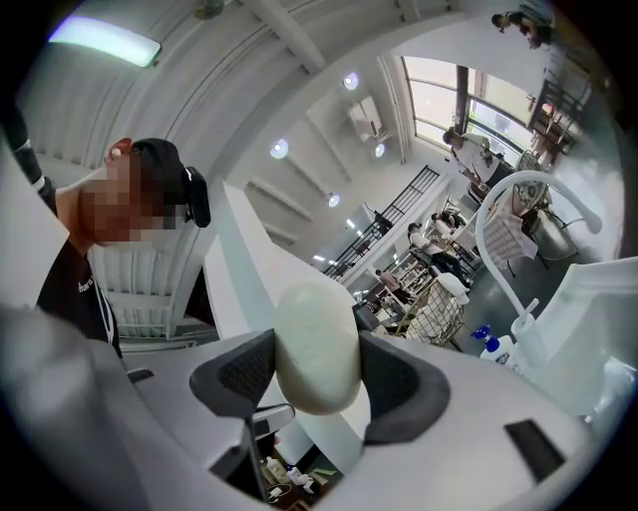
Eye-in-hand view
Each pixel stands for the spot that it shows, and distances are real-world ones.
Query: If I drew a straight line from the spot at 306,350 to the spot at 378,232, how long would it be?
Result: Around 6.16 m.
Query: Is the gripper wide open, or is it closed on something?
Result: It is closed on a smooth, pale oval object.
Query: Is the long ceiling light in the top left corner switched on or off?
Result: The long ceiling light is switched on.
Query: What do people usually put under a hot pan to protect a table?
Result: A trivet
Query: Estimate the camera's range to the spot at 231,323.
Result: Roughly 1.21 m.
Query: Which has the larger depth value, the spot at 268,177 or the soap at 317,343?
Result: The spot at 268,177 is further away.
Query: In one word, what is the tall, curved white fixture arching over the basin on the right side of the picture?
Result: Faucet
